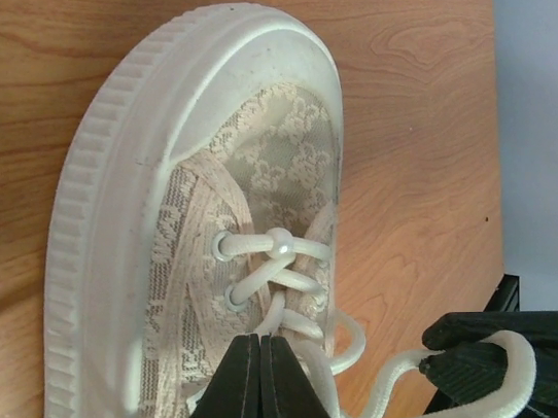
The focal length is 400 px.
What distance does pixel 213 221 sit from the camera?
0.113 m

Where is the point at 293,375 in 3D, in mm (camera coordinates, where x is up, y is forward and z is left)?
(-30, 72, -3)

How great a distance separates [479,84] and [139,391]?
19.33 inches

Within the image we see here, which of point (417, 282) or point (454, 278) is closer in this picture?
point (417, 282)

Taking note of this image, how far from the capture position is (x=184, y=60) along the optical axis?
0.375 ft

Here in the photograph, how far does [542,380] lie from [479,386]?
0.045ft

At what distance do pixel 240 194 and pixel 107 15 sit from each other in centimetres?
7.9

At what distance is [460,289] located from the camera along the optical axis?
441 millimetres

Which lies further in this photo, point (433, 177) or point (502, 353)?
point (433, 177)

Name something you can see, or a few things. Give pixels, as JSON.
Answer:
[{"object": "white laces", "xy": [272, 275]}]

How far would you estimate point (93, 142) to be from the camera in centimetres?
11.4

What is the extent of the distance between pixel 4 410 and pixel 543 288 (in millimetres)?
711

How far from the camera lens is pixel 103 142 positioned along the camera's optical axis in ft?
0.367

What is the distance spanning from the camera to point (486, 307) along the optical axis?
545 millimetres

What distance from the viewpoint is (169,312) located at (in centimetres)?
10.2

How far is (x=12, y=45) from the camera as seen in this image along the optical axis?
4.44 inches

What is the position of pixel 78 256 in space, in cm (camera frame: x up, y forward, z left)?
(-1.3, 10.8, 5.5)

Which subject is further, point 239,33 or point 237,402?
point 239,33
